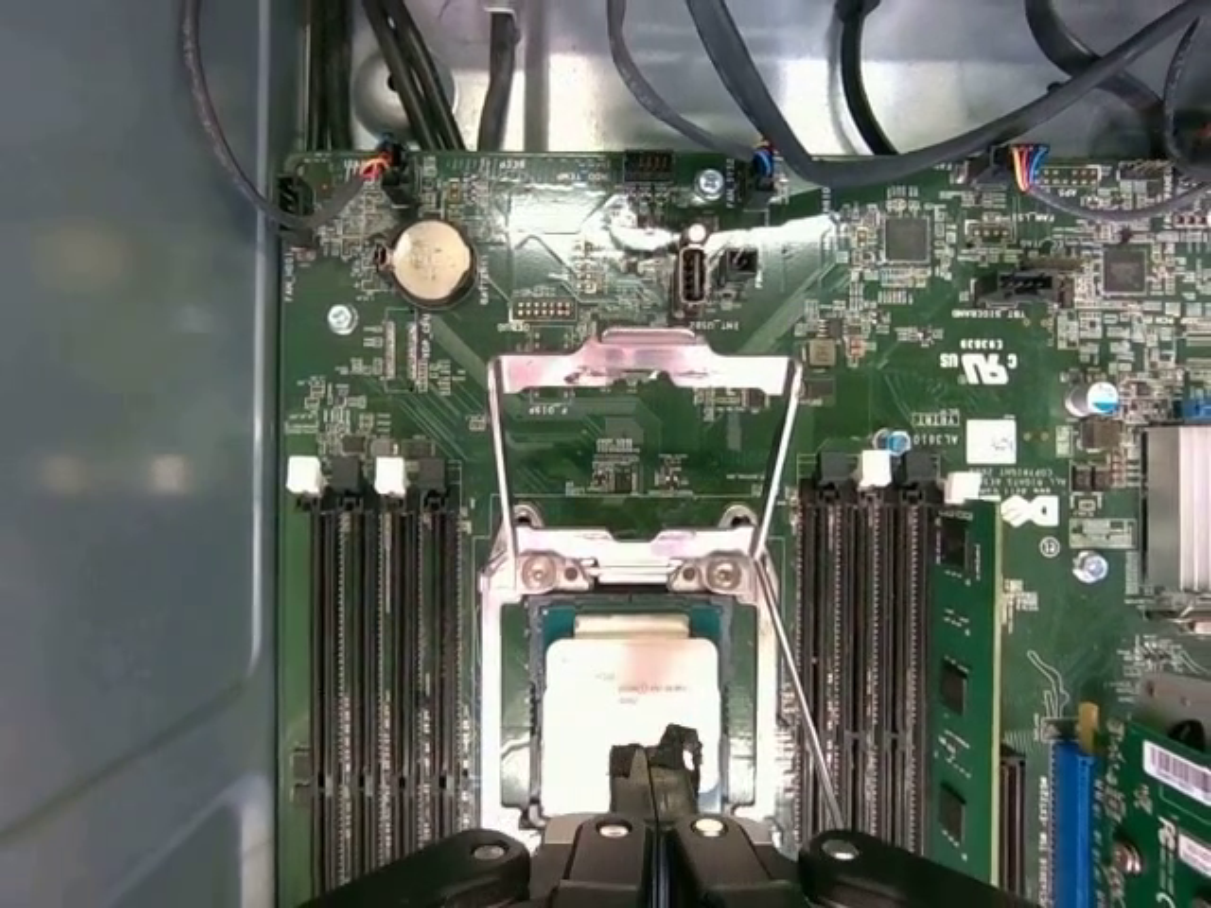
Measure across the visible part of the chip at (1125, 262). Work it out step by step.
Physical size ≈ 1.3 cm
Edges: (1125, 244), (1125, 294)
Apparent size = 294 - 244 = 50 px
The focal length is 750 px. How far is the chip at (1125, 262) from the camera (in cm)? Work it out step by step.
Depth = focal length * physical size / apparent size = 750 * 1.3 / 50 = 19.5 cm
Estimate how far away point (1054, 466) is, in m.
0.198
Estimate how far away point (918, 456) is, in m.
0.179
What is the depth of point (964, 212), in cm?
19.8
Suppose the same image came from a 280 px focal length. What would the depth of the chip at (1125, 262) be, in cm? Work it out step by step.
Depth = focal length * physical size / apparent size = 280 * 1.3 / 50 = 7.3 cm
